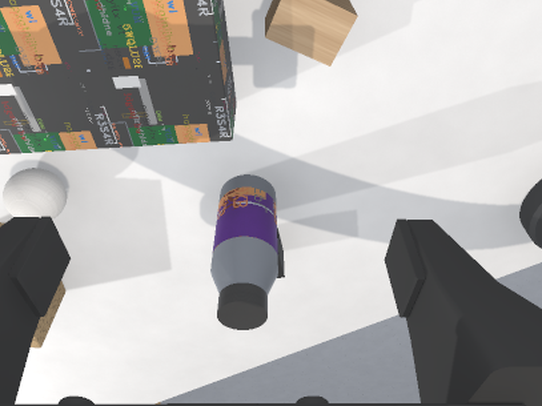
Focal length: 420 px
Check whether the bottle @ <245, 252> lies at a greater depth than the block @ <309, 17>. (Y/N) Y
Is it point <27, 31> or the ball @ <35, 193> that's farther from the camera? the ball @ <35, 193>
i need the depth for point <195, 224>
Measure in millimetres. around 345 millimetres
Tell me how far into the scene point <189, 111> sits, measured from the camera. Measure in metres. around 0.224 metres
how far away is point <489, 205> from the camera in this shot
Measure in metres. around 0.335 metres
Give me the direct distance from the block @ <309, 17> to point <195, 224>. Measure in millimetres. around 193 millimetres
